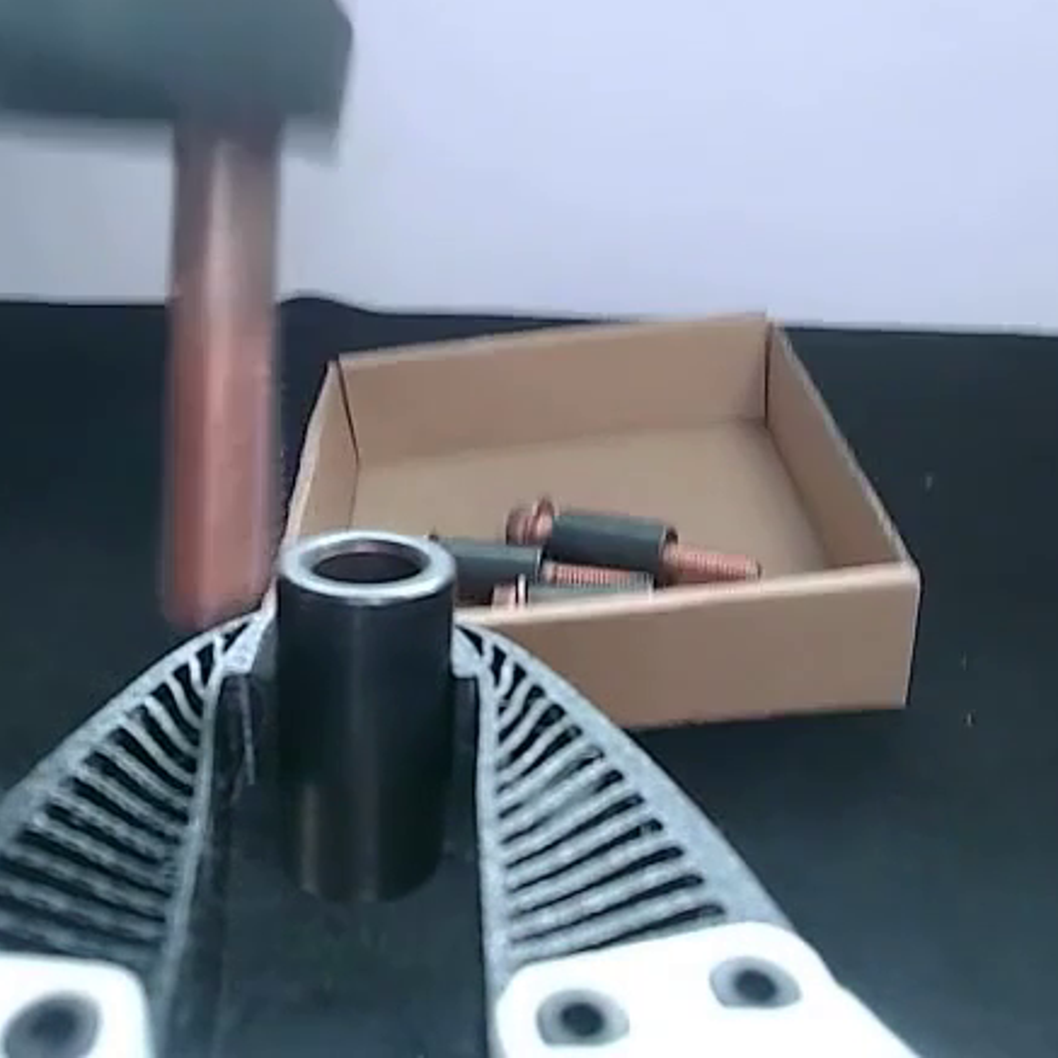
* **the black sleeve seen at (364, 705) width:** 0.019 m
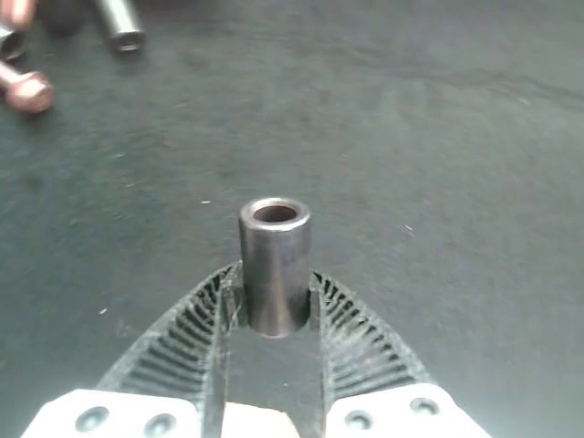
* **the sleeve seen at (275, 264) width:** 0.020 m
